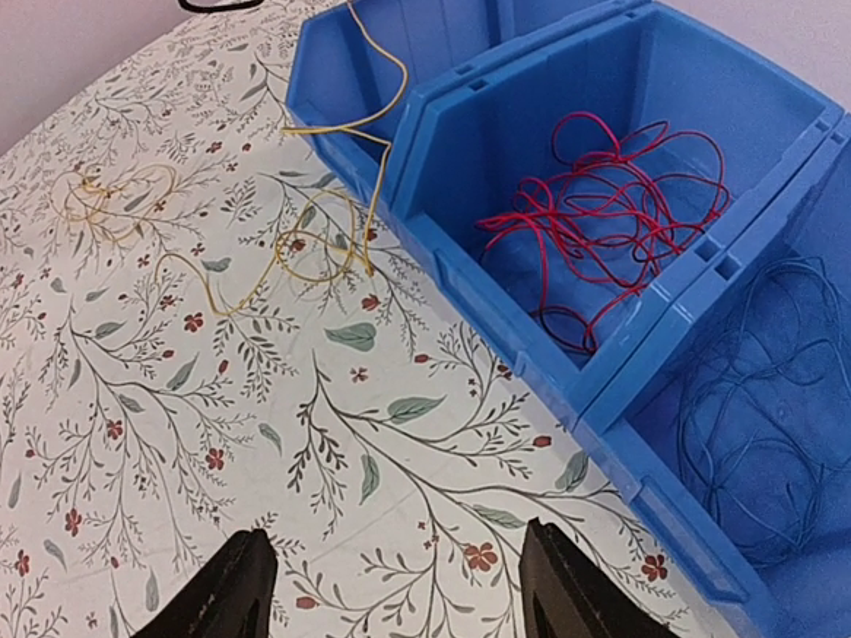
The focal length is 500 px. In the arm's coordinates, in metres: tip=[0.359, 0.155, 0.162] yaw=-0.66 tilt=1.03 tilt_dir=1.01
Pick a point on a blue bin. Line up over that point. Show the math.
Blue bin: at (459, 19)
Going straight down, the gripper lands at: (447, 571)
Gap right in the image: about 0.052 m
Gap up in the image: about 0.393 m
Image right, in the arm's axes = (cos(yaw), sin(yaw)) = (cos(-0.66), sin(-0.66)) = (0.790, -0.613)
Image up, in the arm's axes = (-sin(yaw), cos(yaw)) = (0.613, 0.790)
Move = gap right * image right + gap up * image up = 0.052 * (0.790, -0.613) + 0.393 * (0.613, 0.790) = (0.282, 0.279) m
Target = tip + move = (0.359, 0.155) + (0.282, 0.279) = (0.641, 0.434) m
Distance to move = sqrt(0.282^2 + 0.279^2) = 0.397 m
Lined up to begin with (within 0.02 m)? 0.397 >= 0.02, so no
